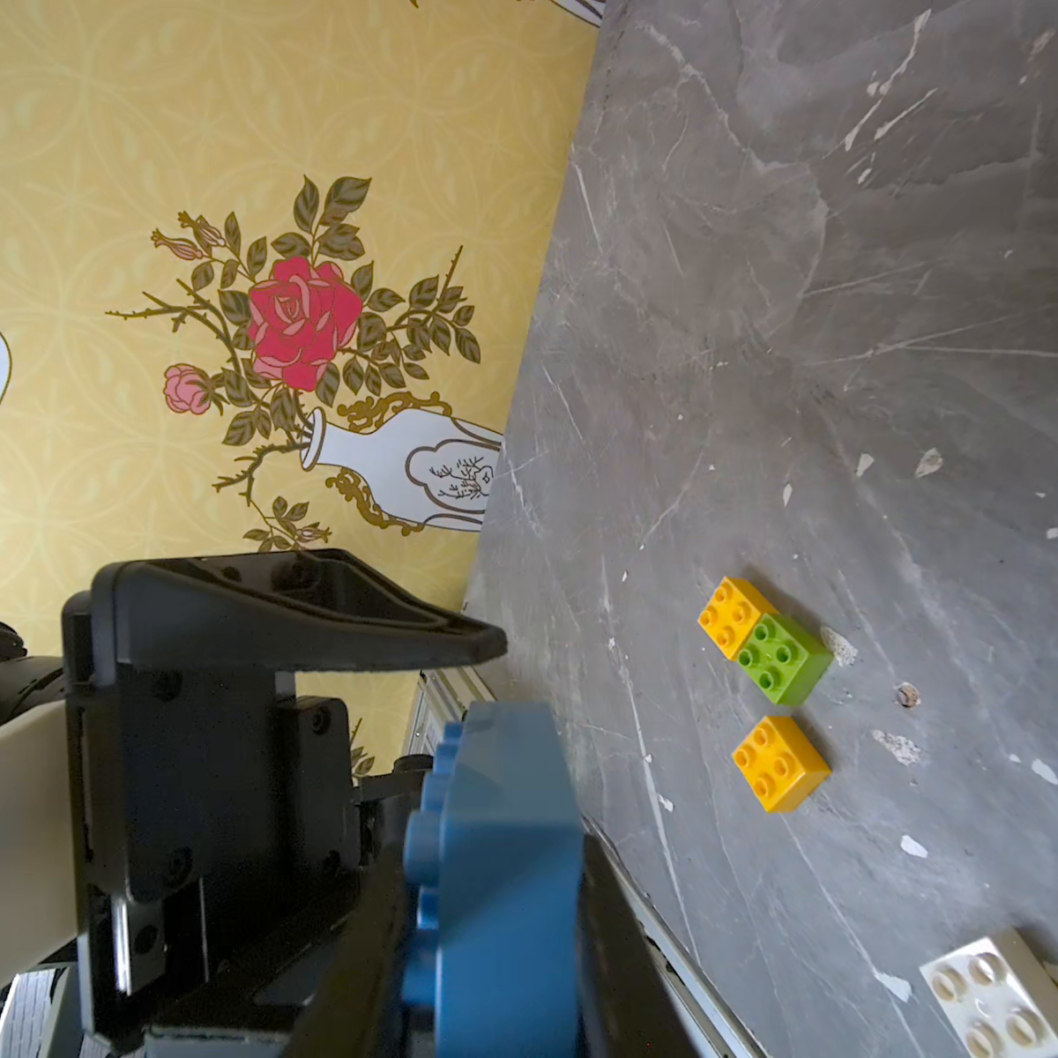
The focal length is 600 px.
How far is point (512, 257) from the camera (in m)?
0.677
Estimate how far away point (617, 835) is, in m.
0.408
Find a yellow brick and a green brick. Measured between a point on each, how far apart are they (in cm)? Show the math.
Yellow brick: at (776, 758), depth ≈ 28.8 cm
Green brick: at (782, 655), depth ≈ 29.6 cm
Gap in the image plane ≈ 4.6 cm
Depth gap = 29.6 - 28.8 = 0.8 cm
Straight-line distance = √(gap in the image plane² + depth gap²) = √(4.6² + 0.8²) = 4.7 cm
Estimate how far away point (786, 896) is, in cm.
29.6
